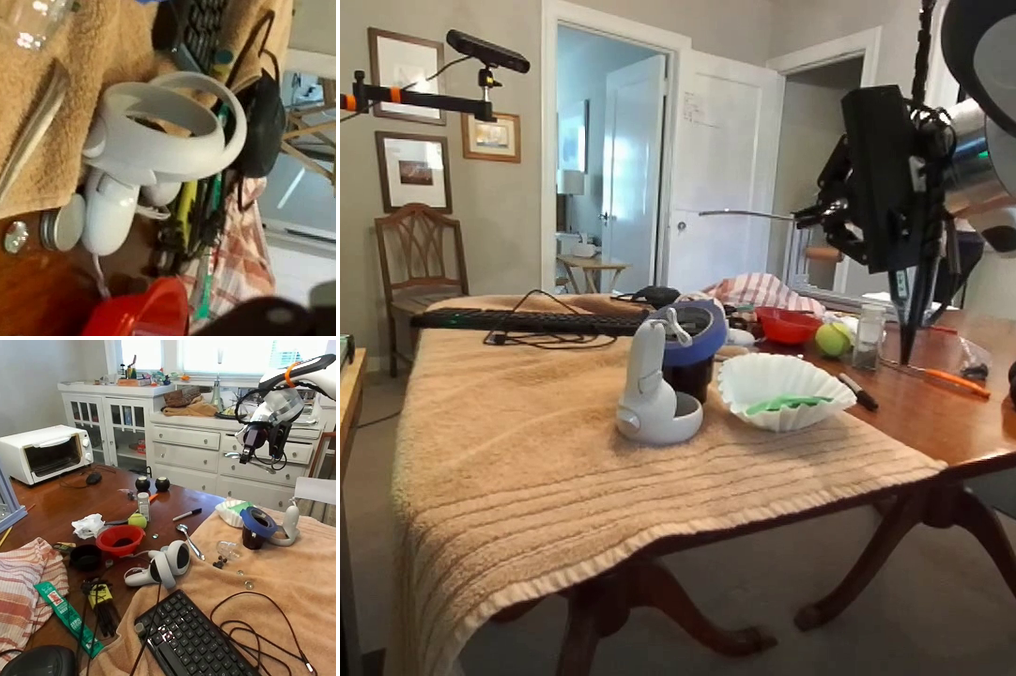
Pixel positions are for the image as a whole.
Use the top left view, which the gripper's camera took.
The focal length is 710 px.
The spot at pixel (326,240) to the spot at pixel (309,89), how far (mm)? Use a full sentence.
Measured point to point, the spot at pixel (326,240) and the spot at pixel (309,89) are 713 millimeters apart.
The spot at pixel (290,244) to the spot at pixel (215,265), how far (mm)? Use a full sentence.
Measured point to point, the spot at pixel (290,244) and the spot at pixel (215,265) are 2519 millimeters apart.
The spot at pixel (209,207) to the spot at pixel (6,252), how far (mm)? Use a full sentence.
Measured point to point, the spot at pixel (209,207) and the spot at pixel (6,252) are 314 millimeters apart.
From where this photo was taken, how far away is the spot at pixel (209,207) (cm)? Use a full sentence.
In this image, the depth of the spot at pixel (209,207) is roughly 73.9 centimeters.
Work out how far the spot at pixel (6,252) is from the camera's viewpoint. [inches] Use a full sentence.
From the lens, the spot at pixel (6,252) is about 18.1 inches away.
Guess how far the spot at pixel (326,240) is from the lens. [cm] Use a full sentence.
In this image, the depth of the spot at pixel (326,240) is roughly 327.2 centimeters.
